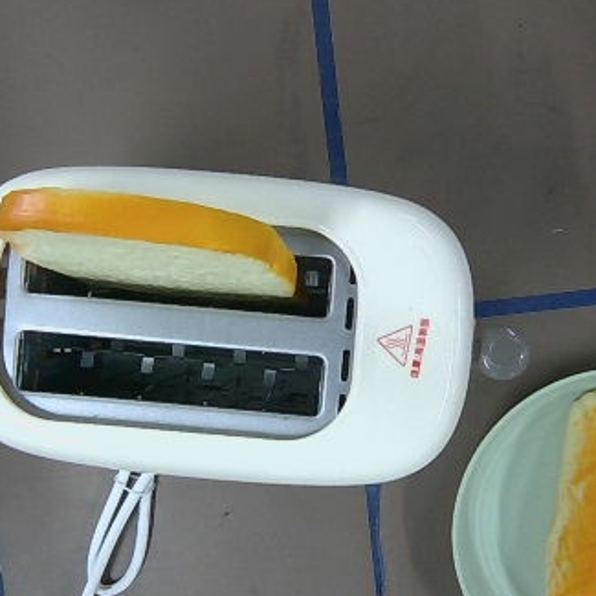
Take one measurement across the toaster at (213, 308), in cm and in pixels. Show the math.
True size ≈ 12.9 cm
Edges: (199, 478), (225, 174)
Apparent size = sqrt((225 - 199)^2 + (478 - 174)^2) = 305 px
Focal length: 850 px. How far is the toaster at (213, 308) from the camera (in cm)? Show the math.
Depth = focal length * true size / apparent size = 850 * 12.9 / 305 = 36.0 cm
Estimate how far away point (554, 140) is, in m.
0.510
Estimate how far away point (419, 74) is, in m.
0.509
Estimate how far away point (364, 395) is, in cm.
35.6
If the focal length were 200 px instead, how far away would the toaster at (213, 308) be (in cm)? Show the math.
Depth = focal length * true size / apparent size = 200 * 12.9 / 305 = 8.5 cm
